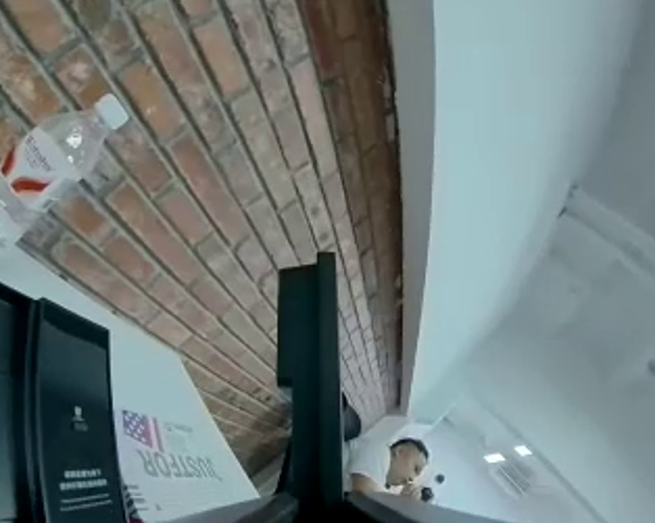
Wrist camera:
**Question:** In terms of depth, which comes first from the camera: the surface at <499, 159> or the surface at <526, 305>?
**Answer:** the surface at <499, 159>

**Question:** In terms of depth, which comes first from the camera: the surface at <55, 367> or the surface at <539, 388>?
**Answer:** the surface at <55, 367>

**Question:** In terms of depth, which comes first from the camera: the surface at <303, 103> or the surface at <601, 342>?
**Answer:** the surface at <303, 103>

**Question:** how far is it the surface at <601, 342> to the surface at <555, 349>
Roughly is fine.
**Answer:** 0.6 m

**Question:** Depth of the surface at <555, 349> from the viewer? Roughly is fine.
**Answer:** 2.9 m

